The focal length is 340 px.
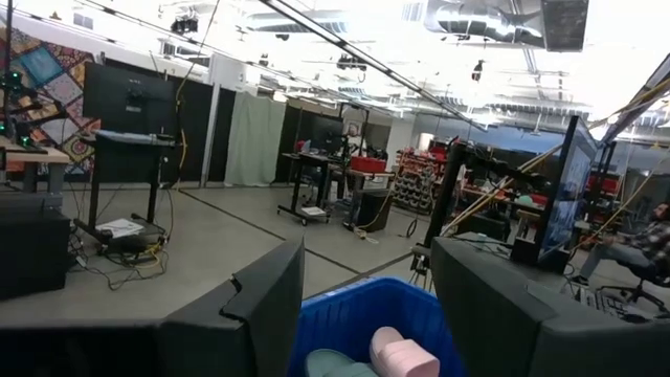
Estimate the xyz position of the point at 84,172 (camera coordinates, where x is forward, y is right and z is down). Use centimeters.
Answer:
(327.7, -247.8, -19.1)

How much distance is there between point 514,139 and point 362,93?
242.7 cm

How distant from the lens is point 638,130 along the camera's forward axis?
424.7 cm

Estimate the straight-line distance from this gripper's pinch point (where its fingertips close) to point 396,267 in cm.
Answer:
338.1

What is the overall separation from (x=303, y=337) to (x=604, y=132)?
207.35 inches

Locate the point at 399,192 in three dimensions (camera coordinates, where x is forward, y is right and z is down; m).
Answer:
(5.037, 0.910, 0.005)

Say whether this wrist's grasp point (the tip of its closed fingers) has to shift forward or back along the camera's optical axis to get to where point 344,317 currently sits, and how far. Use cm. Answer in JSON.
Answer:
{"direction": "forward", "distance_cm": 52.0}

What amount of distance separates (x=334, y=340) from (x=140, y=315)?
79.80 inches

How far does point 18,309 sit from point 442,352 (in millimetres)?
2592

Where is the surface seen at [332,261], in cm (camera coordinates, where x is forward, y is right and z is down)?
(333.3, -5.5, 68.1)

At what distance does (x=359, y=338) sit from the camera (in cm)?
67.9

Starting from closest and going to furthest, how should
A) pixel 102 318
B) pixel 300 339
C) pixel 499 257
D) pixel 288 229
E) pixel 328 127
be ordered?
pixel 300 339, pixel 499 257, pixel 102 318, pixel 288 229, pixel 328 127

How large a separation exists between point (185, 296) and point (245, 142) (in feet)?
10.267

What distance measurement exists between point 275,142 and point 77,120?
2.670 m

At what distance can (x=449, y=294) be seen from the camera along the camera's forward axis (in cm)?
9.0

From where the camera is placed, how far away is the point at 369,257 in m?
3.495

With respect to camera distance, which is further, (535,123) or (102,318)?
(535,123)

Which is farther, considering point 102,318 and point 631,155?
point 631,155

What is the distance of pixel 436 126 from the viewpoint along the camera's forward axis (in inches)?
211.09

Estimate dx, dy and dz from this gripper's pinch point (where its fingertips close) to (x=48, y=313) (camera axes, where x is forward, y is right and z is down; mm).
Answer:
(1927, -1767, 721)

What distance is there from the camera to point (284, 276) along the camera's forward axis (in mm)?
78

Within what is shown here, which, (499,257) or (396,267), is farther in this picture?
(396,267)

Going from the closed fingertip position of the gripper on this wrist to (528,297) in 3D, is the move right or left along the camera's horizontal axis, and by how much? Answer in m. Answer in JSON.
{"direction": "right", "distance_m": 0.027}

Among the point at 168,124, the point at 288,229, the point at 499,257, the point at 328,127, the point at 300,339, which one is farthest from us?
the point at 328,127

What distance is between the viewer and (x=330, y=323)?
0.598m

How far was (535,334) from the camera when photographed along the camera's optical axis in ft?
0.191

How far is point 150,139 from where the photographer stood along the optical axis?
2.851 meters
